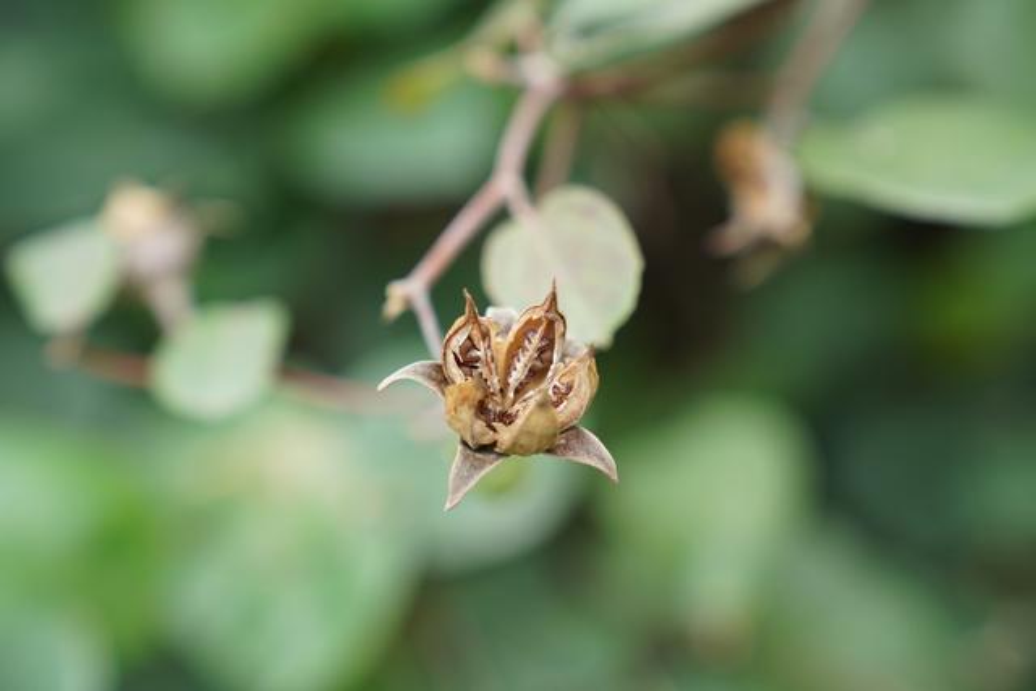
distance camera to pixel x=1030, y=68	27.7 cm
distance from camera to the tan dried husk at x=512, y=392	17.4 cm
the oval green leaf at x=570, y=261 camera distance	19.7 cm
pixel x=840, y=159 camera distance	22.3 cm
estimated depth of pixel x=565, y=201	20.4 cm
